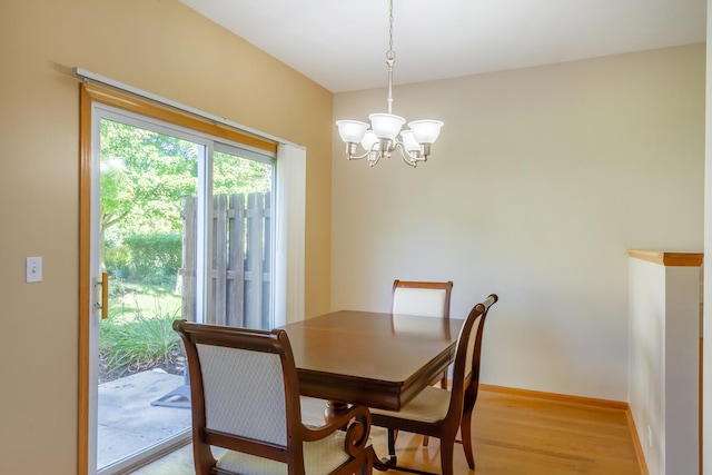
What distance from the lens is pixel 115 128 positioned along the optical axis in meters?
2.46

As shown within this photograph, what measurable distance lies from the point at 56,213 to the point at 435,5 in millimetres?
2344

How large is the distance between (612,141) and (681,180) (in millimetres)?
542

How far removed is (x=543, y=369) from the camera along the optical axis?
3.74 meters

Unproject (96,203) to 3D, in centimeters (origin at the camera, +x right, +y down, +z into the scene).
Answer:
(-130, -17, 233)

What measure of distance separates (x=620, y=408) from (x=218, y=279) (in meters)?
3.12

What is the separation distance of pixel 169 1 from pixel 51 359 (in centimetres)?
203

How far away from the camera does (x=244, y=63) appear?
3.30m

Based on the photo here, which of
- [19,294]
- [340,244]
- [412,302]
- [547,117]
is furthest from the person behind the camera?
[340,244]

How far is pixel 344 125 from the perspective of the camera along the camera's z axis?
2361 mm

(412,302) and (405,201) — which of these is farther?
(405,201)

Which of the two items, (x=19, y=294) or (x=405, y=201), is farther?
(x=405, y=201)

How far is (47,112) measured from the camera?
208 centimetres

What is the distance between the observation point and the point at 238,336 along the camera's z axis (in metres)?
1.44

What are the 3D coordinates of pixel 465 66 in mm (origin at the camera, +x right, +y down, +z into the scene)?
(891, -1394, 3781)

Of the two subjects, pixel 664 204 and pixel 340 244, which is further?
pixel 340 244

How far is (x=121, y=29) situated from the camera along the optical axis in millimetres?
2404

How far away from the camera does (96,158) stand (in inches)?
91.5

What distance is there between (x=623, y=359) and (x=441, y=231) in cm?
170

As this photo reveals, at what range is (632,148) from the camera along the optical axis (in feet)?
11.5

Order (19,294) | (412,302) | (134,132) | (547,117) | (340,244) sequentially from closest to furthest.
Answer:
(19,294), (134,132), (412,302), (547,117), (340,244)

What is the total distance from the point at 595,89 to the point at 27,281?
3.88 metres

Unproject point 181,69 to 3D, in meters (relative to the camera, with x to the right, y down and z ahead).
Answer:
(-1.04, -1.00, 2.78)
